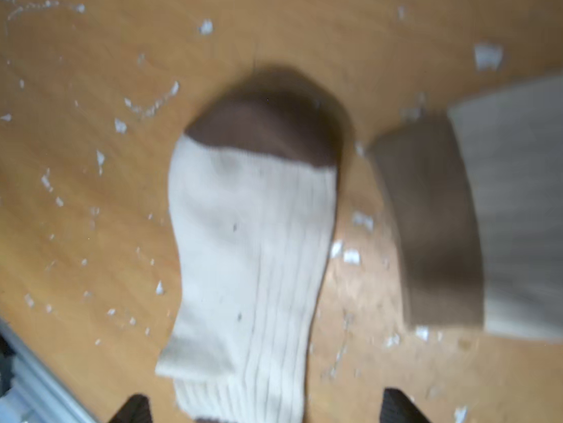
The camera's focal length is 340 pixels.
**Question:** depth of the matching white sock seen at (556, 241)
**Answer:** The depth is 0.113 m.

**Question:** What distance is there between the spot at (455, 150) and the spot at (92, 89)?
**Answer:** 0.172 m

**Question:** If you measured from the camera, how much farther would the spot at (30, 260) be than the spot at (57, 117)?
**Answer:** Roughly 0.052 m.

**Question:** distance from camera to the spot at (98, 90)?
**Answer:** I'd estimate 0.173 m.

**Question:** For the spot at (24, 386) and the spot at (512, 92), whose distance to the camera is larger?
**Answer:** The spot at (24, 386) is further.

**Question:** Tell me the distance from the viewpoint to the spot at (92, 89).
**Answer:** Roughly 0.175 m.

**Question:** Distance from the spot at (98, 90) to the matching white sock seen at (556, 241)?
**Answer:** Approximately 0.203 m.

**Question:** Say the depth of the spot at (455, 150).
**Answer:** The depth is 0.116 m.

